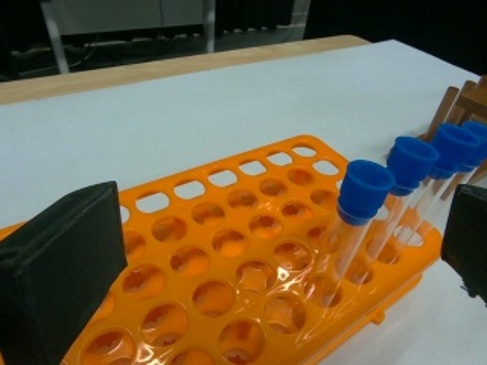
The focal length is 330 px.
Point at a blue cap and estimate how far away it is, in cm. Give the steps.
Pixel: (369, 180)
Edges: (347, 222), (375, 165)
Size in the image = sqrt((375 - 347)^2 + (222 - 165)^2) = 64 px
Physical size: about 2.2 cm
Depth = focal length * physical size / size in the image = 330 * 2.2 / 64 = 11.3 cm
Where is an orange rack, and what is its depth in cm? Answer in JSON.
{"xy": [207, 304], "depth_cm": 14.7}
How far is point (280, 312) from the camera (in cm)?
14.5
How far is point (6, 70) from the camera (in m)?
1.38
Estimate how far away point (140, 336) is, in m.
0.13
